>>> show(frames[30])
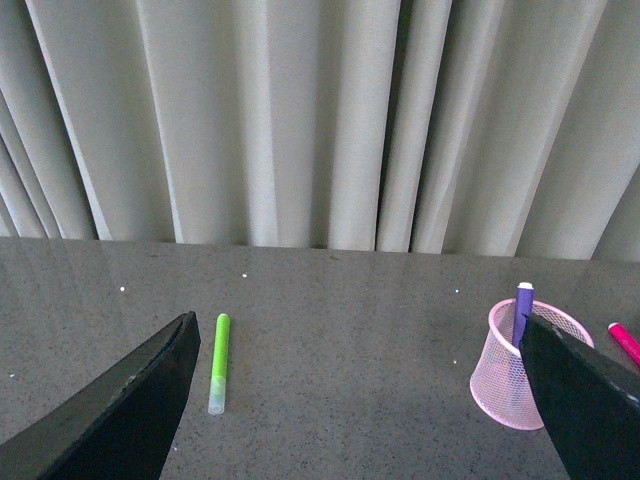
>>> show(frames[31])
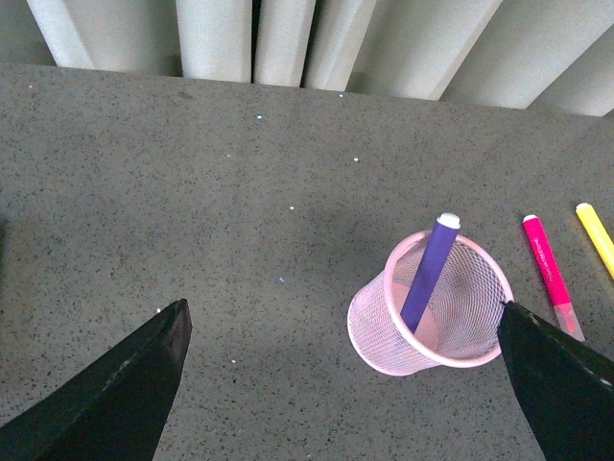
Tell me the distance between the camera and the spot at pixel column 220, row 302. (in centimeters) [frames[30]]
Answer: 53cm
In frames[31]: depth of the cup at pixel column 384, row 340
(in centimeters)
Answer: 25cm
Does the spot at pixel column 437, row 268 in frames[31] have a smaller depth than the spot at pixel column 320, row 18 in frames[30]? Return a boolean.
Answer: true
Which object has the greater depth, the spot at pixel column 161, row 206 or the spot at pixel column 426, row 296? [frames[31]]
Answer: the spot at pixel column 161, row 206
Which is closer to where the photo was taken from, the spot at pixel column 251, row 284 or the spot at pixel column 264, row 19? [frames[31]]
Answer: the spot at pixel column 251, row 284
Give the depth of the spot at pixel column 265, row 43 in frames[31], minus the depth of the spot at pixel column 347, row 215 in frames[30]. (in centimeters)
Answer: -24cm
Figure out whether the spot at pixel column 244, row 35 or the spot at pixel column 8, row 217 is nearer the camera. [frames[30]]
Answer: the spot at pixel column 244, row 35
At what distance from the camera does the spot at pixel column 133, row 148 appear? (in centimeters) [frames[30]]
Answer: 60cm
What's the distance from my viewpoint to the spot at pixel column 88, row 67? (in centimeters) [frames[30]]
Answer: 52cm
